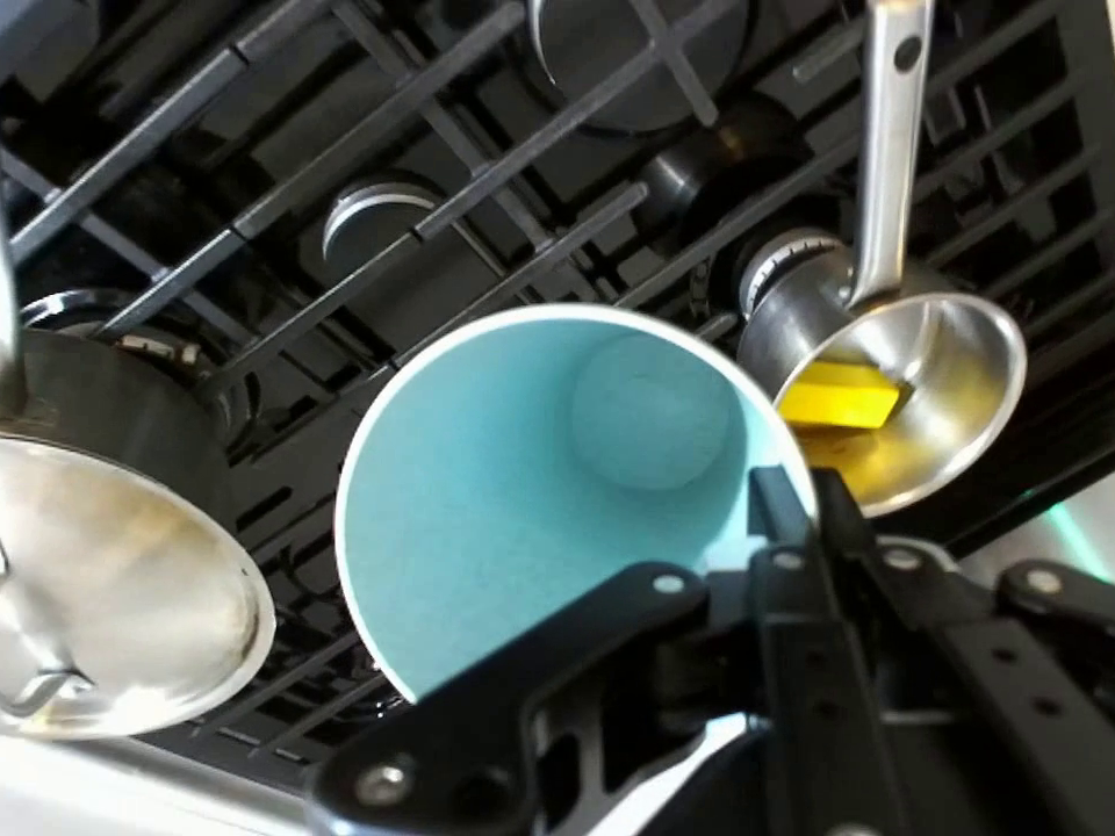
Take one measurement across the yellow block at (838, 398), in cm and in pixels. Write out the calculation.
Actual span ≈ 3.7 cm
Edges: (838, 425), (840, 364)
Span in pixels = √((840 − 838)² + (425 − 364)²) = 61 px
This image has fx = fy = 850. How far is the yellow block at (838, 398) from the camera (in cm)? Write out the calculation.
Depth = focal length × actual span ÷ span in pixels = 850 × 3.7 ÷ 61 = 51.6 cm
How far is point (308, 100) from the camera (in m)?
0.376
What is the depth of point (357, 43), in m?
0.364
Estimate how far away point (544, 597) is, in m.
0.218
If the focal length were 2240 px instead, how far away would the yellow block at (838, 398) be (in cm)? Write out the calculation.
Depth = focal length × actual span ÷ span in pixels = 2240 × 3.7 ÷ 61 = 135.9 cm
